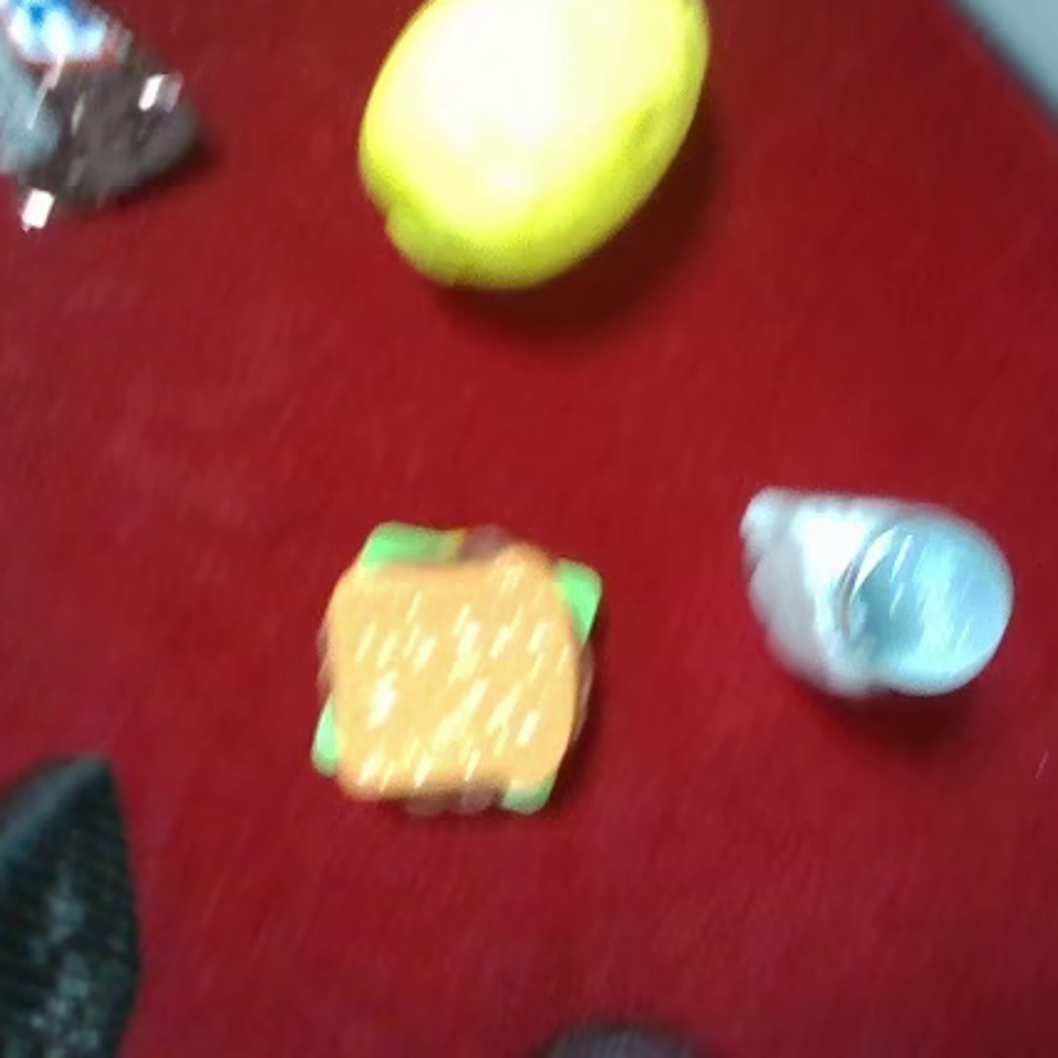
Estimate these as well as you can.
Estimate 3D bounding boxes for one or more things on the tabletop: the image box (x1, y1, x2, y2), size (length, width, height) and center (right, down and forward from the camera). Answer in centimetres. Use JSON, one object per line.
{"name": "clear plastic bottle", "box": [741, 488, 1013, 696], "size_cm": [3.8, 3.5, 7.8], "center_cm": [7.0, 1.1, 31.7]}
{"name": "toy hamburger", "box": [312, 525, 600, 813], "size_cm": [6.3, 5.6, 3.0], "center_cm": [-1.7, 3.2, 33.4]}

